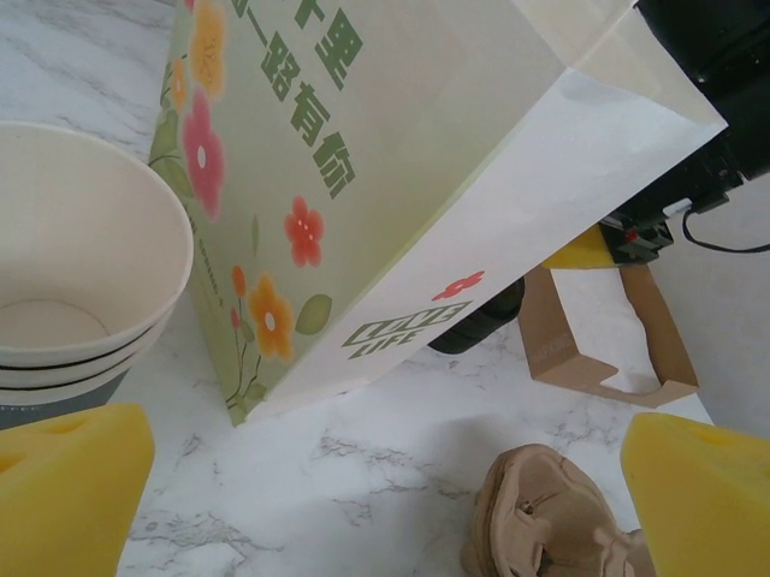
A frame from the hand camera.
(1) Trimming the image from the top edge downward, which of the lidless banded paper cup seen at (72, 265) or the marble seen at (385, 505) stays visible longer?
[A] the marble [B] the lidless banded paper cup
Solution: A
(2) A sideways reach starts at the lidless banded paper cup seen at (72, 265) and ends at the marble seen at (385, 505). Which image direction is that, left or right?
[A] left [B] right
Solution: B
(3) Would the lens need a longer focus distance for the lidless banded paper cup seen at (72, 265) than for the marble seen at (385, 505)?
[A] yes [B] no
Solution: B
(4) If the lidless banded paper cup seen at (72, 265)'s image x-coordinate (increasing rightward) were mistakenly reported using the marble seen at (385, 505)'s, would the value be too large or too small?
[A] too large [B] too small
Solution: A
